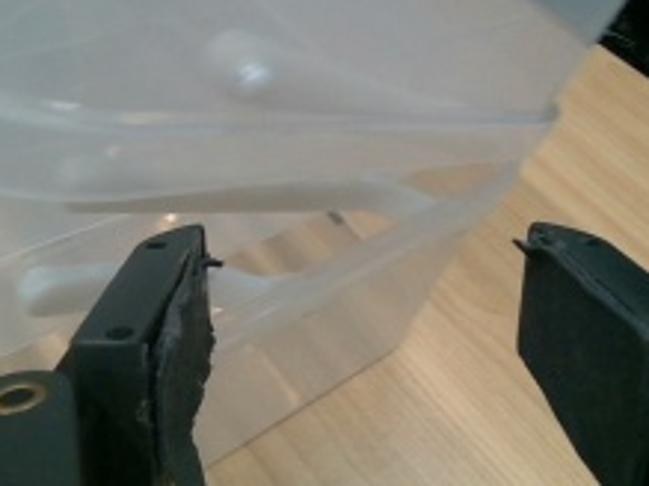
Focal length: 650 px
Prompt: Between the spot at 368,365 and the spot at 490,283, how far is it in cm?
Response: 7.9 centimetres

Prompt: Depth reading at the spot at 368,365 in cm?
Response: 25.8 centimetres

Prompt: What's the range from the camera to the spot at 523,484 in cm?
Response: 24.0 centimetres

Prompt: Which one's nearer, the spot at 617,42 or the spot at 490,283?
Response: the spot at 490,283

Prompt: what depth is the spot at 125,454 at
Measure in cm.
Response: 7.0 centimetres

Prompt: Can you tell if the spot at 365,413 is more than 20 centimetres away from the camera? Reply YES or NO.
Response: YES

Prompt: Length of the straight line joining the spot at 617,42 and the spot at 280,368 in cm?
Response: 183.9 centimetres

